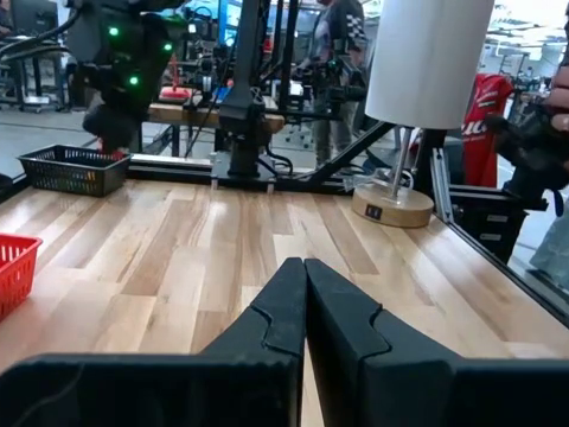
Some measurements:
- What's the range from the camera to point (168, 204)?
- 25.2 in
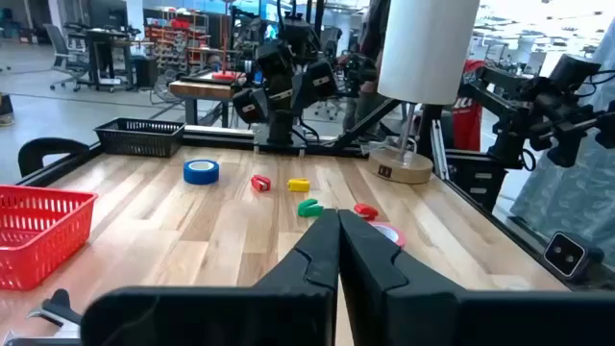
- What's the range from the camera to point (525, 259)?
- 16.9 in
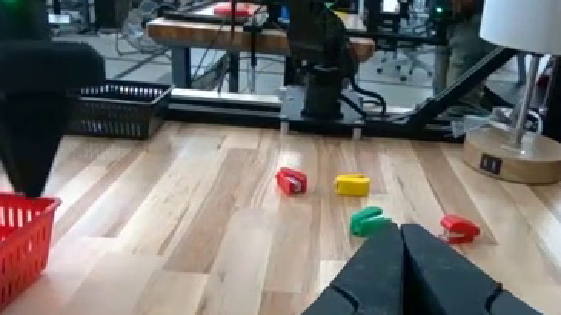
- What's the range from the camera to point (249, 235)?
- 18.6 in
